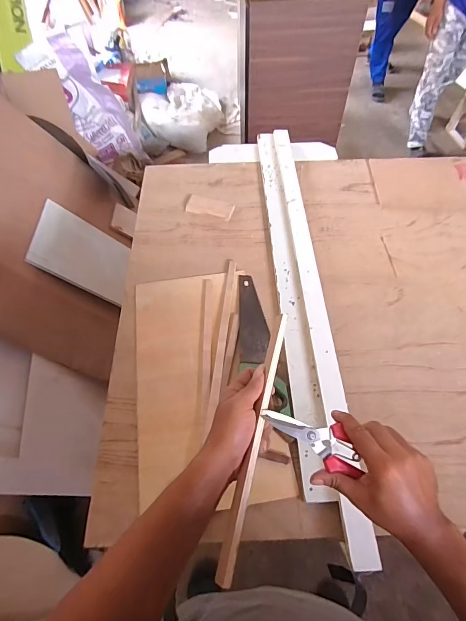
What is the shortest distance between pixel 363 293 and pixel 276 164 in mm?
578

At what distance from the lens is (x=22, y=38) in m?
1.74

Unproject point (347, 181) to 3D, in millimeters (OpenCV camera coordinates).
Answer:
(395, -445, 1234)

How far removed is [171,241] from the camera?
43.21 inches

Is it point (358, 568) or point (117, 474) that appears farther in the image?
point (117, 474)

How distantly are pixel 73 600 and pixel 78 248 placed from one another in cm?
139.9

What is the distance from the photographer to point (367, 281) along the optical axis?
1.01m

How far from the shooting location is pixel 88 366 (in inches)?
57.69

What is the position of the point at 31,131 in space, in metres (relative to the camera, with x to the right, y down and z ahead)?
(-0.888, -0.792, 1.587)

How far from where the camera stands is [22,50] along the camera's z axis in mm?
1753

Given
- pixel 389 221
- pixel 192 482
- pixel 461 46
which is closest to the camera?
pixel 192 482

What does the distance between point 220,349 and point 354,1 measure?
138.6cm

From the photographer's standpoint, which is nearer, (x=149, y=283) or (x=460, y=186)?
(x=149, y=283)

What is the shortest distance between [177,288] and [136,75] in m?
1.97

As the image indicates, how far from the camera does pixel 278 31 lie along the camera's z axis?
139.5 centimetres

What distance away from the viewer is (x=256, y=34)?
1.39m

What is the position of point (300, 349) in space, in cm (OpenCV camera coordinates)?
(16.7, 9.5, 88.3)

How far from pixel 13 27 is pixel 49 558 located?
223.1 centimetres

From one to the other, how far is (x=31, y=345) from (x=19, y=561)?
67.0 cm

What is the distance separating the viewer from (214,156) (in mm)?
1326

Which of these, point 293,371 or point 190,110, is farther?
point 190,110

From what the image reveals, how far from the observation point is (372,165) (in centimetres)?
126.4

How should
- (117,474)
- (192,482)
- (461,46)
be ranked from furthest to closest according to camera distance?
1. (461,46)
2. (117,474)
3. (192,482)
